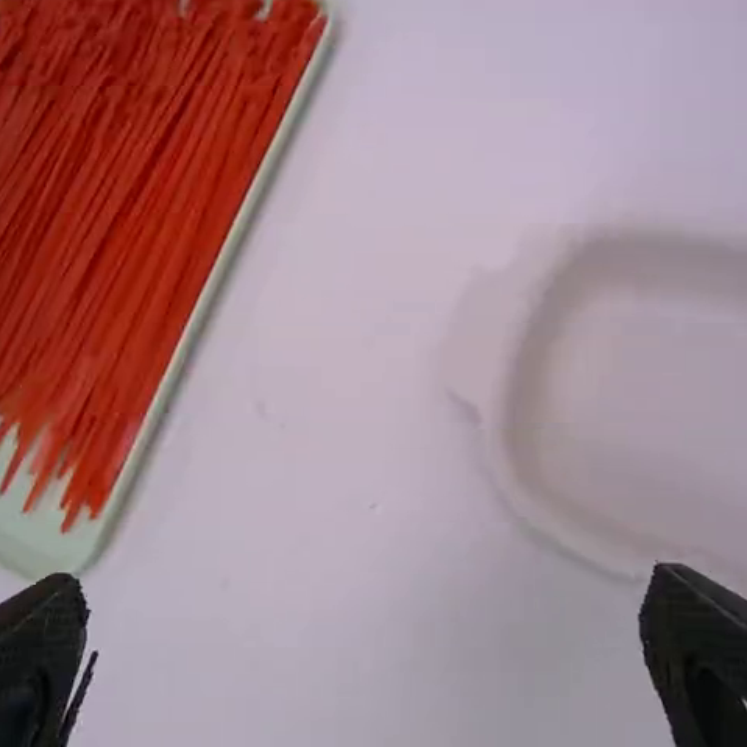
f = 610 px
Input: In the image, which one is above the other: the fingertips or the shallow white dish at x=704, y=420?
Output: The shallow white dish at x=704, y=420 appears above the fingertips in the image.
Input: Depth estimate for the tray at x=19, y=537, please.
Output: Maybe 32.2 cm.
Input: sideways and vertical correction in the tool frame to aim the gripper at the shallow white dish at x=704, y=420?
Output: Shift 14.7 cm to the right and 5.8 cm down.
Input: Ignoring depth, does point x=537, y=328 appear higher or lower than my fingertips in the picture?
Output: In the picture, point x=537, y=328 appears higher than the fingertips.
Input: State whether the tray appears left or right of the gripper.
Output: The answer is left.
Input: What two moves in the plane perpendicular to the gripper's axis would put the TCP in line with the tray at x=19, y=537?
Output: Aligning the claw with the tray at x=19, y=537 in the end effector's frame takes 18.3 cm to the left and 14.3 cm down.
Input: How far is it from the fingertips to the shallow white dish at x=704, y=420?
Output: Looks like 22.6 cm.
